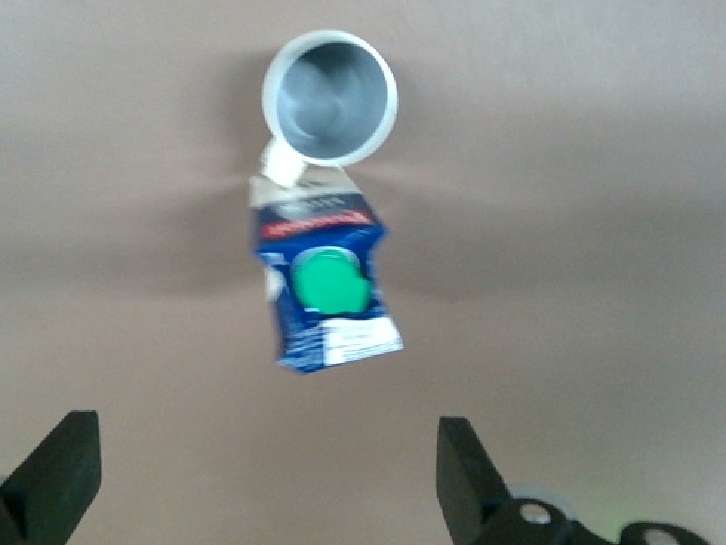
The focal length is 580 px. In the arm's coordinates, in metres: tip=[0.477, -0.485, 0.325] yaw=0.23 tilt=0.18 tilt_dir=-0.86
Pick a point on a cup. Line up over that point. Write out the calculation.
Cup: at (328, 91)
Going straight down, the gripper lands at: (260, 211)
Gap right in the picture: about 0.056 m
Gap up in the picture: about 0.098 m
Picture right, in the arm's axes = (cos(yaw), sin(yaw)) = (cos(0.23), sin(0.23)) = (0.974, 0.228)
Picture up, in the arm's axes = (-sin(yaw), cos(yaw)) = (-0.228, 0.974)
Move = gap right * picture right + gap up * picture up = 0.056 * (0.974, 0.228) + 0.098 * (-0.228, 0.974) = (0.032, 0.108) m
Target = tip + move = (0.477, -0.485) + (0.032, 0.108) = (0.509, -0.377) m
Distance to move = sqrt(0.032^2 + 0.108^2) = 0.113 m
Already lined up (within 0.02 m)? 0.113 >= 0.02, so no
